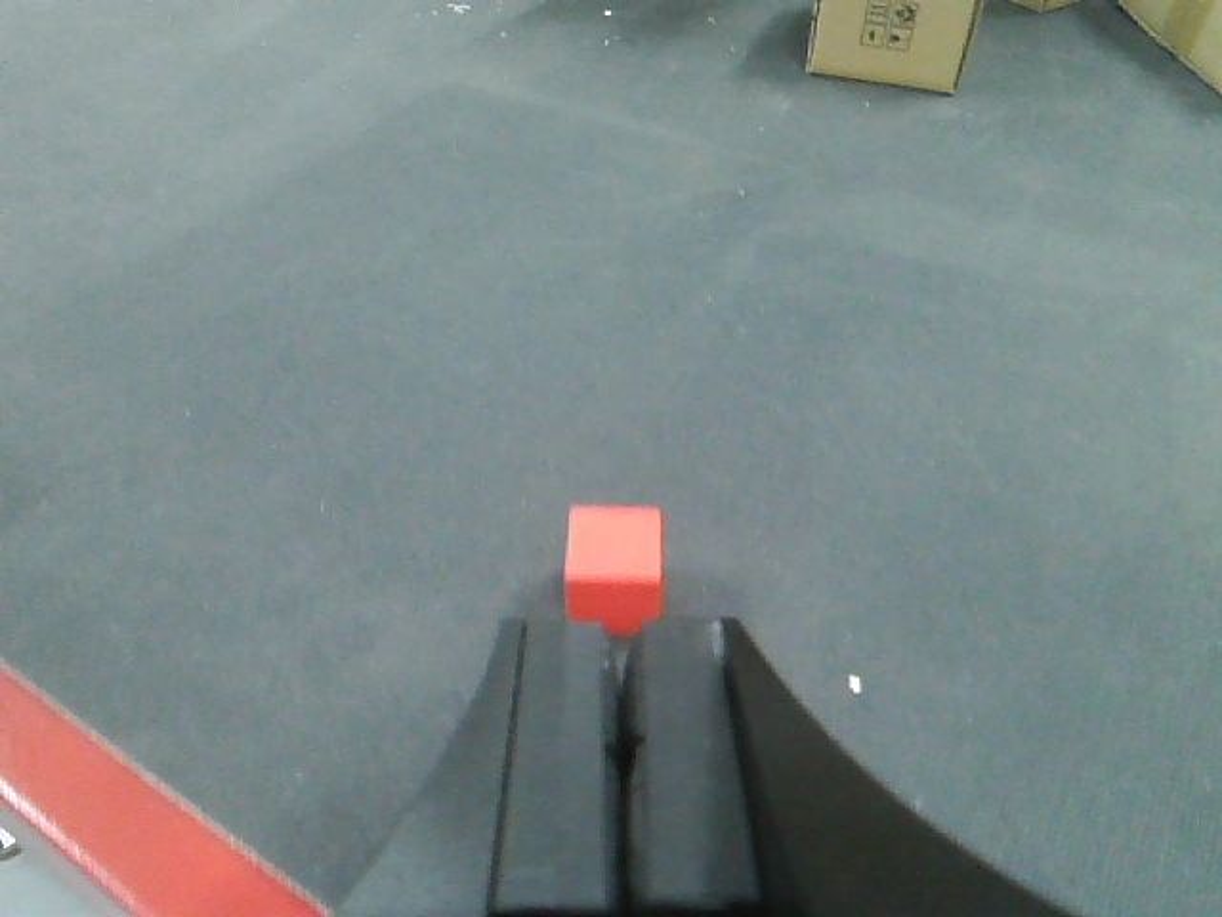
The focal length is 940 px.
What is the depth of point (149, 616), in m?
0.373
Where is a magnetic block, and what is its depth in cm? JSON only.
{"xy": [611, 566], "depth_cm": 34.7}
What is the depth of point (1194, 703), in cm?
34.4
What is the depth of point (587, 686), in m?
0.101
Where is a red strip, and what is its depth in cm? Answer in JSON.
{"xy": [115, 824], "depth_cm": 30.9}
